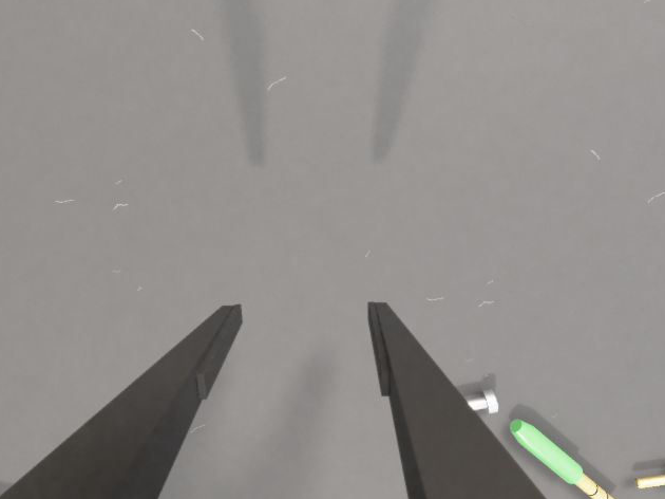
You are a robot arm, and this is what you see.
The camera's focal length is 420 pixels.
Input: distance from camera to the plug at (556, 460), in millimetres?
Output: 183 mm.
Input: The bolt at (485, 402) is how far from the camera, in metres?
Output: 0.18 m.
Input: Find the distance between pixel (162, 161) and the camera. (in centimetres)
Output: 16 cm.
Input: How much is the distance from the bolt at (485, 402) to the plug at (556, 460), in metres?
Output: 0.04 m.
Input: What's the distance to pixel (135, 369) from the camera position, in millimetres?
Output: 180 mm.
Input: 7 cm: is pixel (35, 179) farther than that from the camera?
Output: Yep.
